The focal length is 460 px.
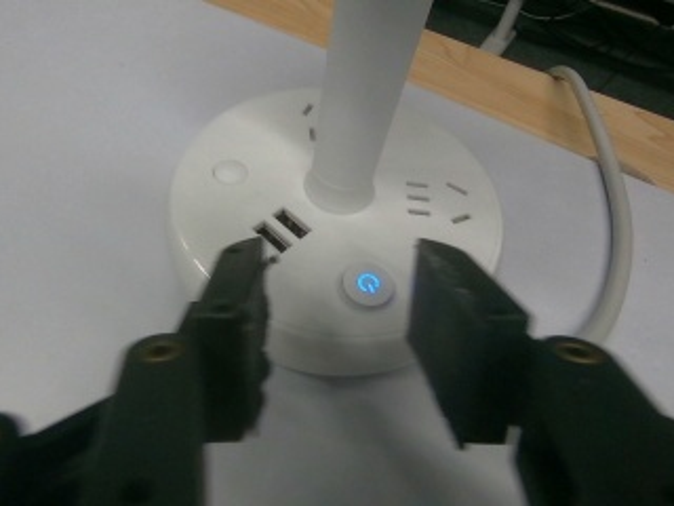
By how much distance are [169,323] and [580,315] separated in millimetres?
151

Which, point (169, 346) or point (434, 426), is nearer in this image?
point (169, 346)

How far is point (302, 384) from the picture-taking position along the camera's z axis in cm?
14.9

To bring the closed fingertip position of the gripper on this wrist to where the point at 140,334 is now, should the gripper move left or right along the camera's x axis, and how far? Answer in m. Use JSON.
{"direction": "left", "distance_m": 0.065}

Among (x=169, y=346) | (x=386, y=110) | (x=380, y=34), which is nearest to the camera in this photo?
(x=169, y=346)

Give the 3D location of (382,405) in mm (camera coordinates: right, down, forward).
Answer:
(14, 49, 150)

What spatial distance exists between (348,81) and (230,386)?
0.270ft

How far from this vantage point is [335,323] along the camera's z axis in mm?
131

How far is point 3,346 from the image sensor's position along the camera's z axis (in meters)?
0.139

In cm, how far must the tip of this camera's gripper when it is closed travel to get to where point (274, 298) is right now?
2.6

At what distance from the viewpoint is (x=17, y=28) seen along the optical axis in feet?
0.764

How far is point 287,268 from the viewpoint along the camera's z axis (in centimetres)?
13.8

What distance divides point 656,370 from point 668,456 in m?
0.145

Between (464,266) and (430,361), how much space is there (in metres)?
0.020

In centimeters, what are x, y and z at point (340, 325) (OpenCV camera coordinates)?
(0.1, 2.1, 13.1)

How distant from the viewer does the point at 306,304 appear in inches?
5.23

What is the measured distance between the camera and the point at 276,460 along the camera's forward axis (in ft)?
0.442

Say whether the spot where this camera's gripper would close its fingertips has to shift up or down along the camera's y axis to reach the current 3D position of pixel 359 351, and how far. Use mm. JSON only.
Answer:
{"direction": "down", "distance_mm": 22}

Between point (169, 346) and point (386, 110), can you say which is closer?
point (169, 346)

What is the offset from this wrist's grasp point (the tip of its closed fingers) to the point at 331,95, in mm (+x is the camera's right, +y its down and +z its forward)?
(0, -49, 13)

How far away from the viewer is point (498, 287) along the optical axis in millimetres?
83

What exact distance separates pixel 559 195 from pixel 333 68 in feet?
0.470

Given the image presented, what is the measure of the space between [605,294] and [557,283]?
17 millimetres

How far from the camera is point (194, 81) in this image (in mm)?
229

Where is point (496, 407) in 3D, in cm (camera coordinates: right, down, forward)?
(2.6, 2.5, 7.8)

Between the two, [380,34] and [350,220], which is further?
[350,220]

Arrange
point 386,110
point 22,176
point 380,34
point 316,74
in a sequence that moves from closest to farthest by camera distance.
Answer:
point 380,34 → point 386,110 → point 22,176 → point 316,74
